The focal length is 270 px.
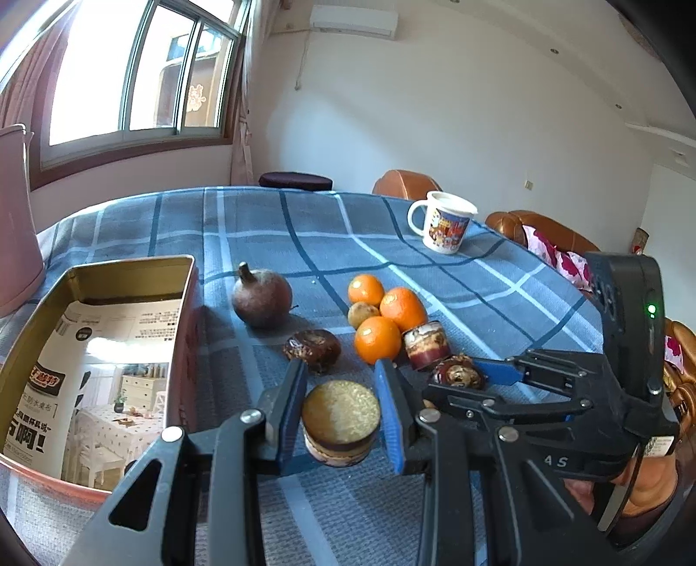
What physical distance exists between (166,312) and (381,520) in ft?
0.751

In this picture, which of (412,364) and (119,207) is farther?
(119,207)

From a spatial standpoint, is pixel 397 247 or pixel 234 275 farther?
pixel 397 247

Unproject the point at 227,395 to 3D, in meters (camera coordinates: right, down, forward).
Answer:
(-0.072, 0.062, 0.151)

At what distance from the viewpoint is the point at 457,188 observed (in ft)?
7.534

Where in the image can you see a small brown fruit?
(363,315)

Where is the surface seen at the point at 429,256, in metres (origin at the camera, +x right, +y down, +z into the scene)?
(0.153, -0.071, 0.434)

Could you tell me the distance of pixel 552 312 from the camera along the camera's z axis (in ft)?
1.051

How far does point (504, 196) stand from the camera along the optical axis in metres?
2.266

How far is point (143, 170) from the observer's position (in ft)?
3.352

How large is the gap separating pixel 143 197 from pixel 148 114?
1373 mm

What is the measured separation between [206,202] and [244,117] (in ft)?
7.083

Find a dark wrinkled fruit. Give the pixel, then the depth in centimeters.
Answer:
[312,351], 17.5 centimeters

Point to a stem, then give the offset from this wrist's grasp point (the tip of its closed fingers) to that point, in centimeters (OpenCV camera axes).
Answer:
[245, 273], offset (-7.0, -5.3, 5.9)

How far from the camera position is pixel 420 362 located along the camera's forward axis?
0.600ft

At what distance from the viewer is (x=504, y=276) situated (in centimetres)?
39.5

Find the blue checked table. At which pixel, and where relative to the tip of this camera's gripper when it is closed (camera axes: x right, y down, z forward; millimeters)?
(270,227), offset (-102, -139, 242)

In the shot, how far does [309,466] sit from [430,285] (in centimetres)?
27.6

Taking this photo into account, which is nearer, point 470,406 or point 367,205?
point 470,406

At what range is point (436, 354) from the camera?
7.05 inches

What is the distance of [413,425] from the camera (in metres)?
0.074

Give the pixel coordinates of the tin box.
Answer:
(26,344)
